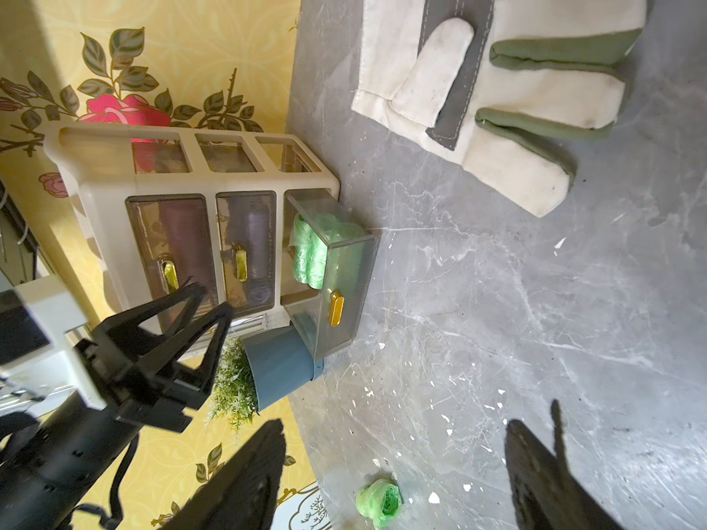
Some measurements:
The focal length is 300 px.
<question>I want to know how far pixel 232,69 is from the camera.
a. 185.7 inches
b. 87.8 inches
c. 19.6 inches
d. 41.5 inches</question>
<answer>c</answer>
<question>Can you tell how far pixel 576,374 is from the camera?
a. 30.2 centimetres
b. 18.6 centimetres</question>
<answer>b</answer>
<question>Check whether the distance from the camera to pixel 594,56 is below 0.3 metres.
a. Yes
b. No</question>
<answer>a</answer>
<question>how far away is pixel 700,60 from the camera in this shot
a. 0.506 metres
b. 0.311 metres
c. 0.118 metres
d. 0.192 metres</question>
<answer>c</answer>
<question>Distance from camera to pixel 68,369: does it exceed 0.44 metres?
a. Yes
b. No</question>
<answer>b</answer>
